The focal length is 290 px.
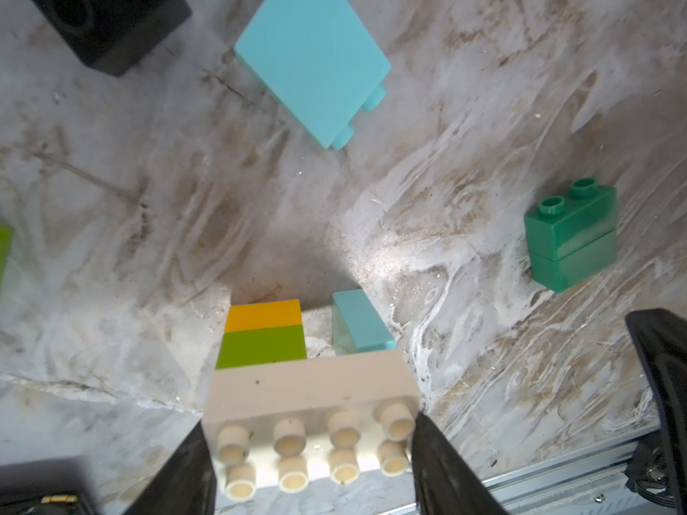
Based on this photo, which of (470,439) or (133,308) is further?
(470,439)

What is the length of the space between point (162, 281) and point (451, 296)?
0.14 meters

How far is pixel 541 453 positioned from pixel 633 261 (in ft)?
0.52

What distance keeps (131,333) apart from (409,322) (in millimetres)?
135

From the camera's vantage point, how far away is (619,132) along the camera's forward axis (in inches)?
5.82

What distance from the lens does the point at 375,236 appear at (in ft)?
0.44

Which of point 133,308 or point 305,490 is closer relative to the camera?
point 133,308

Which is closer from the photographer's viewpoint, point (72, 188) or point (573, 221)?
point (72, 188)

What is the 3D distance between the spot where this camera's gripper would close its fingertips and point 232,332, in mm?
45

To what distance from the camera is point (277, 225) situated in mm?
120

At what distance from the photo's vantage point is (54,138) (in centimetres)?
8.8

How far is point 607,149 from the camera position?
0.491 ft

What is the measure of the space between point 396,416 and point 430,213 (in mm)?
85

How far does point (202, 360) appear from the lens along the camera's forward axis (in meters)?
0.13

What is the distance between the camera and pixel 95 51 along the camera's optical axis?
7.1cm

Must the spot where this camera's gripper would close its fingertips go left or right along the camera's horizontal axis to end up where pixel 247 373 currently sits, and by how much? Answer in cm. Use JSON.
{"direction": "left", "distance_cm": 2.2}

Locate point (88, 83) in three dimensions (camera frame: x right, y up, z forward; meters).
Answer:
(-0.082, 0.052, 0.087)

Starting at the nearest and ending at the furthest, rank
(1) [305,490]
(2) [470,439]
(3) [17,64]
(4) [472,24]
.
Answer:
(3) [17,64]
(4) [472,24]
(1) [305,490]
(2) [470,439]

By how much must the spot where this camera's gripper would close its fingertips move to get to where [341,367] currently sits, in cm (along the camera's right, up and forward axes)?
(0.9, 2.0, 0.0)

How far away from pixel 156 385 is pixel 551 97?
0.707 feet

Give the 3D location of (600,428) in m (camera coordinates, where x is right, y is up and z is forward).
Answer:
(0.207, -0.130, 0.252)

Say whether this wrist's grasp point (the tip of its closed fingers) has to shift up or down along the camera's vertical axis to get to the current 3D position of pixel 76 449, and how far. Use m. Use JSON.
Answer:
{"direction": "down", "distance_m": 0.039}

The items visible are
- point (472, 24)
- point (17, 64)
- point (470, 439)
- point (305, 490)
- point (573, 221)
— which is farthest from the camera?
point (470, 439)

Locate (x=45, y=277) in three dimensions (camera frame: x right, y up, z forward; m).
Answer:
(-0.118, -0.007, 0.102)

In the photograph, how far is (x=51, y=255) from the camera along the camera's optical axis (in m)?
0.10

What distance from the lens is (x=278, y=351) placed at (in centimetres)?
10.0

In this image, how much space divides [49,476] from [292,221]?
0.599 feet
